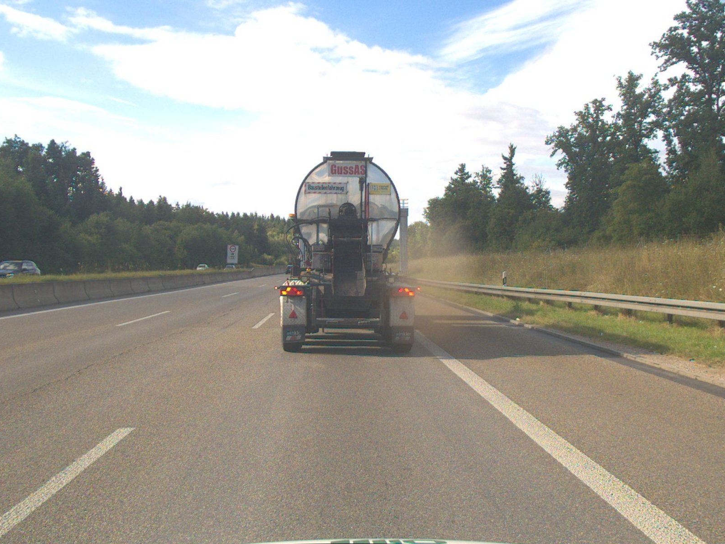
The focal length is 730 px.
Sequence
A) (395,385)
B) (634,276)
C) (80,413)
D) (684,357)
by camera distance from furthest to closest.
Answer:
1. (634,276)
2. (684,357)
3. (395,385)
4. (80,413)

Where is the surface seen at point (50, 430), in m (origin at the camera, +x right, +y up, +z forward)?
(-2.92, -1.42, 6.82)

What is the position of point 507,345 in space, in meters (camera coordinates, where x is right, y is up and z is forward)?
(2.93, -1.42, 14.88)

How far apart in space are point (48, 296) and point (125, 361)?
1661 cm

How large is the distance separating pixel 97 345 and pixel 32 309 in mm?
11299

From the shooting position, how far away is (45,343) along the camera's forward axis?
46.6 feet

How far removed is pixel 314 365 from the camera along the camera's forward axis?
11.5 metres

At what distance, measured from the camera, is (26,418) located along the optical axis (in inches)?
291

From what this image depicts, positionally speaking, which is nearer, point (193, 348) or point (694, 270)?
point (193, 348)

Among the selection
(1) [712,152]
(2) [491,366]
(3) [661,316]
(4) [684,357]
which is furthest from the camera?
(1) [712,152]

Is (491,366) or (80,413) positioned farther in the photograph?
(491,366)

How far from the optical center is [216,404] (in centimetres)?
823

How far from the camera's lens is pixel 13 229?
73.3m

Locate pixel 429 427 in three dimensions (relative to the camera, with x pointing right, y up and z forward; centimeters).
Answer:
(66, -145, 721)

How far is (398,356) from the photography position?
42.7ft

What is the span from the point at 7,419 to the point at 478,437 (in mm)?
4609

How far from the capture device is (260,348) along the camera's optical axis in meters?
13.7

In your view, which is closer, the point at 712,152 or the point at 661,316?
the point at 661,316

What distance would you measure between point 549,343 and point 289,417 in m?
9.16

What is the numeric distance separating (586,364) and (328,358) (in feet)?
14.1

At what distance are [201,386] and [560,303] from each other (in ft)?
57.3

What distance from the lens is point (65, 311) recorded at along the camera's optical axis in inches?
919

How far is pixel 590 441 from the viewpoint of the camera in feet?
21.8
